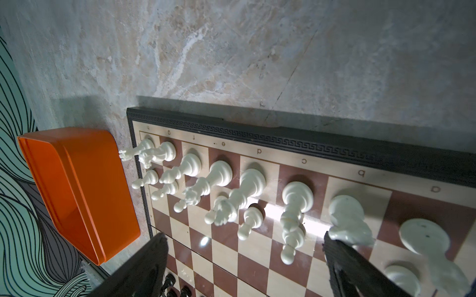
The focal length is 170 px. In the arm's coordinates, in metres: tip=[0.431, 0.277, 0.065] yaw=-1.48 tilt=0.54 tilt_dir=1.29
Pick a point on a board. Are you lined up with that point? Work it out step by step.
Board: at (405, 182)
Where the gripper would land: (268, 203)
Error right in the picture ≈ 0.072 m
Error up in the picture ≈ 0.034 m
Picture right, in the arm's axes = (cos(yaw), sin(yaw)) = (cos(-1.48), sin(-1.48)) = (0.091, -0.996)
Picture up, in the arm's axes = (-sin(yaw), cos(yaw)) = (0.996, 0.091)
Move = error right × picture right + error up × picture up = 0.072 × (0.091, -0.996) + 0.034 × (0.996, 0.091) = (0.040, -0.069) m
Goal = tip + move = (0.431, 0.277) + (0.040, -0.069) = (0.471, 0.208) m
Length of the move = √(0.040² + (-0.069)²) = 0.080 m
Lined up (within 0.02 m)? 0.080 ≥ 0.02, so no
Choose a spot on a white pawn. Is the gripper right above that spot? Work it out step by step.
White pawn: at (151, 177)
Where the gripper would land: (268, 203)
Error right in the picture ≈ -0.133 m
Error up in the picture ≈ -0.008 m (measured in the arm's xy plane; from this camera angle, the point appears above the landing spot)
Picture right, in the arm's axes = (cos(yaw), sin(yaw)) = (cos(-1.48), sin(-1.48)) = (0.091, -0.996)
Picture up, in the arm's axes = (-sin(yaw), cos(yaw)) = (0.996, 0.091)
Move = error right × picture right + error up × picture up = -0.133 × (0.091, -0.996) + (-0.008) × (0.996, 0.091) = (-0.020, 0.132) m
Goal = tip + move = (0.431, 0.277) + (-0.020, 0.132) = (0.411, 0.409) m
Length of the move = √((-0.020)² + 0.132²) = 0.134 m
Lined up (within 0.02 m)? 0.134 ≥ 0.02, so no
